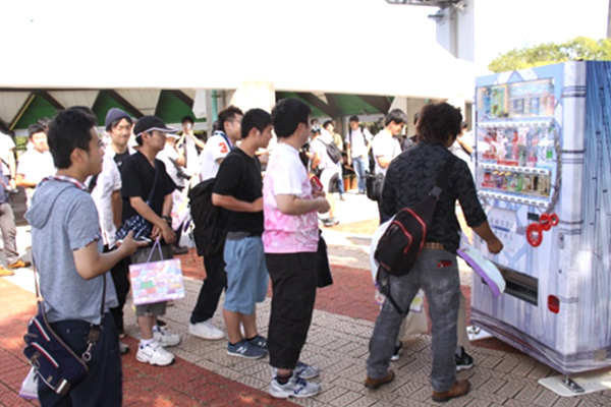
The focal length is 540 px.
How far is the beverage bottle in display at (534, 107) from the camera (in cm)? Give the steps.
Opposite edges: (535, 97), (535, 115)
True size ≈ 11.7 cm
Size in the image = 115 - 97 = 18 px
Distance = focal length × true size / size in the image = 540 × 11.7 / 18 = 351.0 cm
